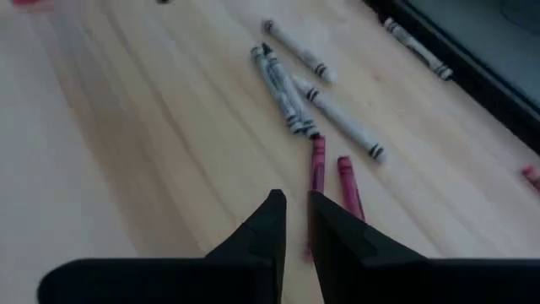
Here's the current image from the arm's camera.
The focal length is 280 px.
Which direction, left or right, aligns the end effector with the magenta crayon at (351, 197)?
right
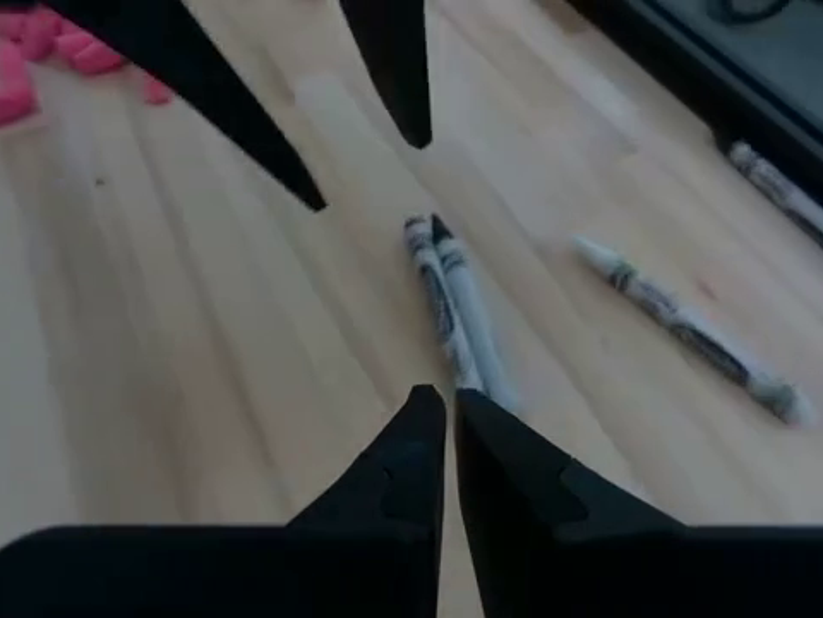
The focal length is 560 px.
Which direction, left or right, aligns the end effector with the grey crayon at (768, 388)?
right
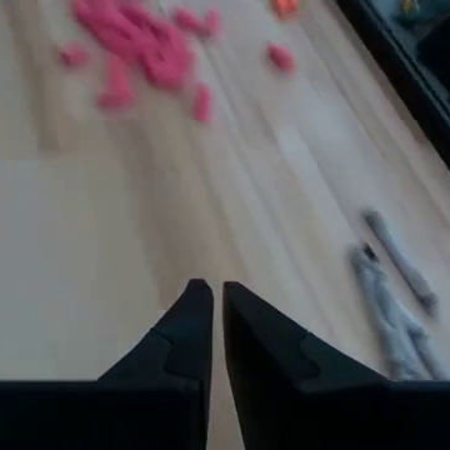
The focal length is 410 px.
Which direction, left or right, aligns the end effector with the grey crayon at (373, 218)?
right
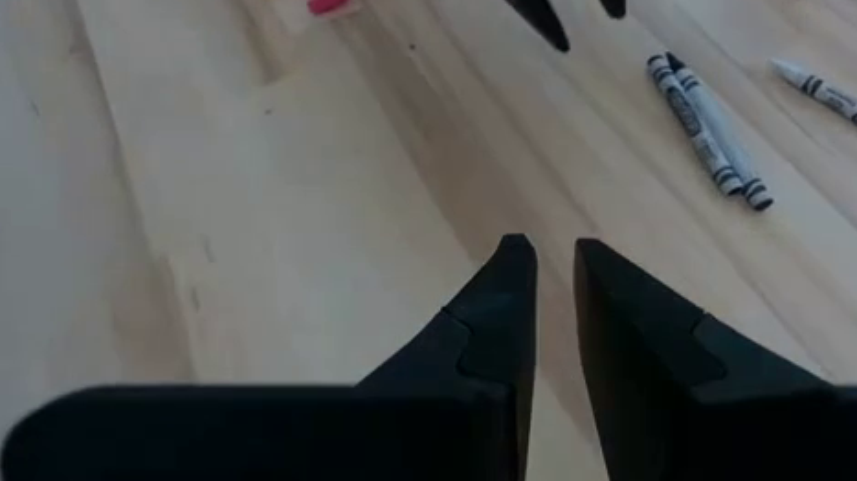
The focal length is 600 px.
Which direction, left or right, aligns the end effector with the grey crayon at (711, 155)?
right
